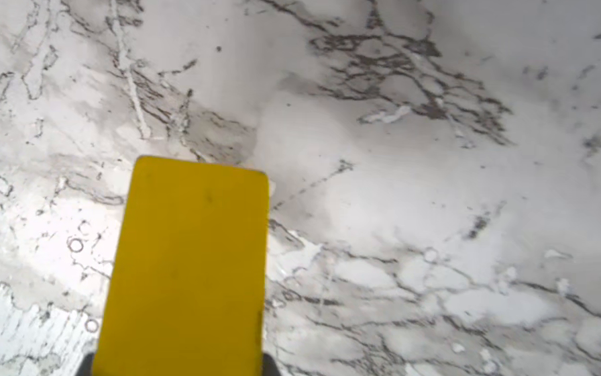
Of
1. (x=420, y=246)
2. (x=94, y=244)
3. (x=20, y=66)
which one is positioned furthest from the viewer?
(x=420, y=246)

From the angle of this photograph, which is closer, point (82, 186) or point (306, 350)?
point (82, 186)

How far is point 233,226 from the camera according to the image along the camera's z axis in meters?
0.097

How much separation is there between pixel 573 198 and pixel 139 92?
14.5cm

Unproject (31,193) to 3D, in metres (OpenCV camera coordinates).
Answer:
(-0.092, 0.003, 0.140)

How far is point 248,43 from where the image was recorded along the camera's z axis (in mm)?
138

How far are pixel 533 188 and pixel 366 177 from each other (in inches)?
2.10

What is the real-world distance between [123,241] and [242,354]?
31mm

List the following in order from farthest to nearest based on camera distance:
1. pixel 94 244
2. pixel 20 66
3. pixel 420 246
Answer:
pixel 420 246, pixel 94 244, pixel 20 66

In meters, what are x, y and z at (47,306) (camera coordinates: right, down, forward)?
(-0.093, 0.042, 0.155)

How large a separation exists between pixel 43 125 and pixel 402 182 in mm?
121

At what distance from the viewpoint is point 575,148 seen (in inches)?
6.67

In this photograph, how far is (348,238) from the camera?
16.6 cm

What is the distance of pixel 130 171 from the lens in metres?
0.144

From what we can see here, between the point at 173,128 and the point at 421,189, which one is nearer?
the point at 173,128

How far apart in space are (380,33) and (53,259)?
0.131 metres

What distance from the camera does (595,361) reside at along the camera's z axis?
0.198 m

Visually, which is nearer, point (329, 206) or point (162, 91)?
point (162, 91)

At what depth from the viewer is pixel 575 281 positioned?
0.610 ft

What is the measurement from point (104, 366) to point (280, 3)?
0.105m

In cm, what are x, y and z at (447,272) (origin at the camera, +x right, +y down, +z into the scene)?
(4.6, 2.5, 17.7)

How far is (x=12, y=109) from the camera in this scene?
0.425 feet

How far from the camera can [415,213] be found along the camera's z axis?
0.550 ft
